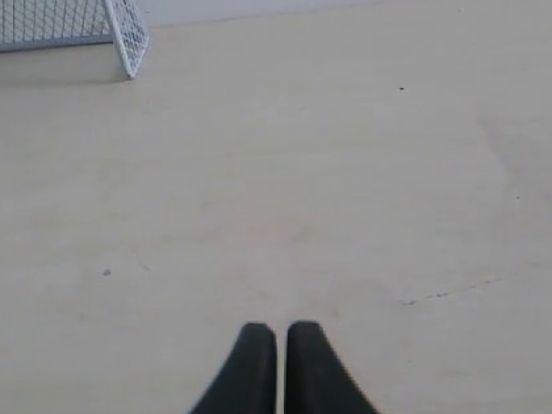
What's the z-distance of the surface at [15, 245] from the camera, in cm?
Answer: 42
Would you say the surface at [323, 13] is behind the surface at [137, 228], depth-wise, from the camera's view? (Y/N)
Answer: Y
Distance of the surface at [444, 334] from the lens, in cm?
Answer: 33
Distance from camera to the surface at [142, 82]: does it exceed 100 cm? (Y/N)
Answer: N
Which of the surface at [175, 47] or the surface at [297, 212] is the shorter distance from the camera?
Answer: surface at [297, 212]
